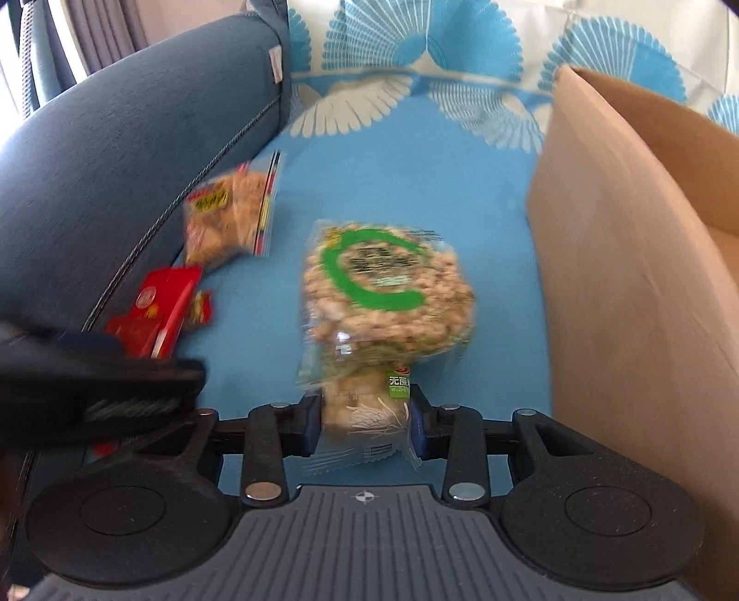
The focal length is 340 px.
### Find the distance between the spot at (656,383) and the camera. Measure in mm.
Estimated at 78 millimetres.

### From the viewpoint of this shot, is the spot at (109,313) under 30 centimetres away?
yes

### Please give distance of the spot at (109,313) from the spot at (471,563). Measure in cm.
Straight line: 25 centimetres.

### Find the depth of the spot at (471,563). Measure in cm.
Maybe 4 centimetres.

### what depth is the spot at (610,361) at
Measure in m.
The spot at (610,361) sits about 0.11 metres away.

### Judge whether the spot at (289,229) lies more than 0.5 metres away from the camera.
no

